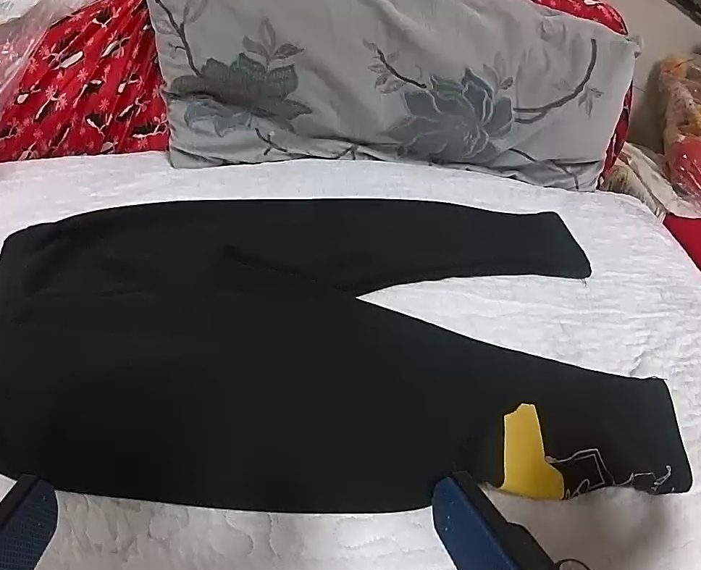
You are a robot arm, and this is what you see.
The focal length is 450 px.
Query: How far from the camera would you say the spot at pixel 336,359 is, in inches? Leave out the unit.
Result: 10.4
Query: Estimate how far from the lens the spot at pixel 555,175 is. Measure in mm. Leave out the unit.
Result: 596
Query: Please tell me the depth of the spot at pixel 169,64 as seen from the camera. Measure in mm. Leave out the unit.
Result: 434
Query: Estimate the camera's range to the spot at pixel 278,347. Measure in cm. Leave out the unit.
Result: 26.1
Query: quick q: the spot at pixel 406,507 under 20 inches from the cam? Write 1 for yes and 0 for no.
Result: 1
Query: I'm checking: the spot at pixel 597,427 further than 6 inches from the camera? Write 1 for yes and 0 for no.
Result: 1
